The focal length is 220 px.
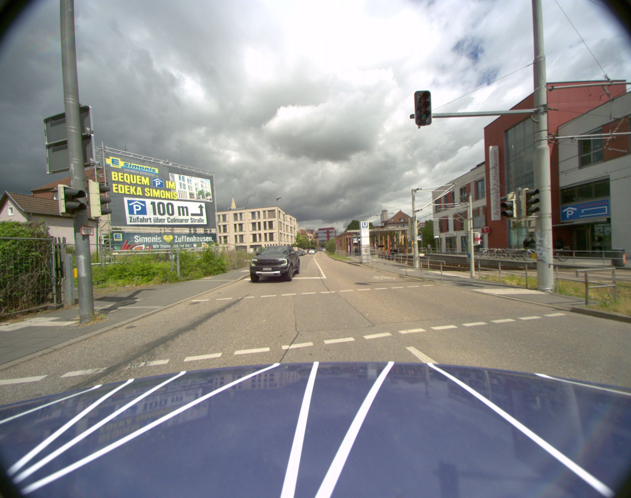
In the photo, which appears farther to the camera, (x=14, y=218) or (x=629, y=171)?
(x=14, y=218)

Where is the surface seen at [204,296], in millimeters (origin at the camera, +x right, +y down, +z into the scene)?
(-4225, 1677, 8332)

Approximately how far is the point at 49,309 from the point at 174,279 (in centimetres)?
495

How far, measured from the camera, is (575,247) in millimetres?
20783

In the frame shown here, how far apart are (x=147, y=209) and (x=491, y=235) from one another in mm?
35769

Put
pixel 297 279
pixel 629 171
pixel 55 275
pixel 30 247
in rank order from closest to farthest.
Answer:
pixel 30 247 < pixel 55 275 < pixel 297 279 < pixel 629 171

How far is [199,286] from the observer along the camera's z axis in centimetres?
1049

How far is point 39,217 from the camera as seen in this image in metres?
17.7

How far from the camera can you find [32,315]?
568cm

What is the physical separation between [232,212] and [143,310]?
217ft

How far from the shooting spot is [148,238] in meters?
13.6

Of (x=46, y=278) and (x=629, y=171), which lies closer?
(x=46, y=278)

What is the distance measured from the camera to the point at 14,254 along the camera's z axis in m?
5.54

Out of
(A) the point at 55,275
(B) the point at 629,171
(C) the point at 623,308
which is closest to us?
(C) the point at 623,308

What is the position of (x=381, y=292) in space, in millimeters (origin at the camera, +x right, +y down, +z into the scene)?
(2463, 1546, 8400)

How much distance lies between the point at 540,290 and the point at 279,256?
9.99 m

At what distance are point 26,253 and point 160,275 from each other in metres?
5.46

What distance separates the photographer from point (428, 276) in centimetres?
1247

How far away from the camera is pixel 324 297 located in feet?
25.6

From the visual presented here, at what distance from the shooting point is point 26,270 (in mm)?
5659

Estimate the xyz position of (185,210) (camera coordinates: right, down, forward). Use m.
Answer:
(-8.96, -2.80, 15.10)

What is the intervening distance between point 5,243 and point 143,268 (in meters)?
5.94

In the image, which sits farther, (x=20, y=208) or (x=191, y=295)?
(x=20, y=208)
